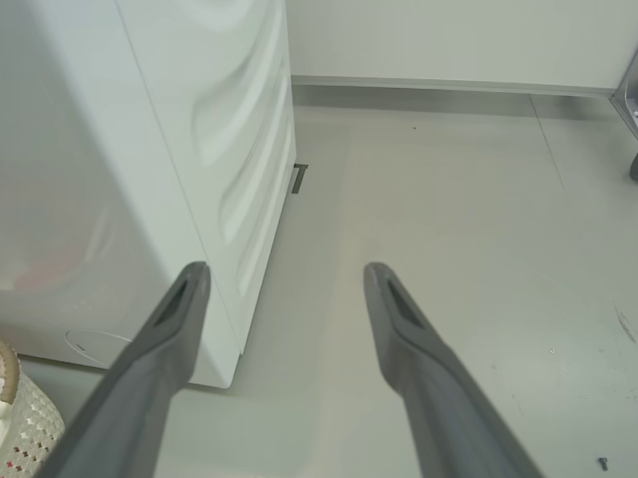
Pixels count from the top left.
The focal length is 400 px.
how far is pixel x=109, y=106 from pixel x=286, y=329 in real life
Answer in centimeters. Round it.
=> Between pixel x=286, y=329 and pixel x=109, y=106, the distance is 38 cm.
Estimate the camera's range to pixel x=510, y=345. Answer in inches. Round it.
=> Pixel x=510, y=345 is at a depth of 20 in.
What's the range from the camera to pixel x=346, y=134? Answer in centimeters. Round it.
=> Pixel x=346, y=134 sits 84 cm from the camera.
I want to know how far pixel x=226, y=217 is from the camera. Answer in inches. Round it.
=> Relative to the camera, pixel x=226, y=217 sits at a depth of 15 in.
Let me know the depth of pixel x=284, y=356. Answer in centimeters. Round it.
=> In this image, the depth of pixel x=284, y=356 is roughly 49 cm.
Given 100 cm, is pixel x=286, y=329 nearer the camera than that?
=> yes
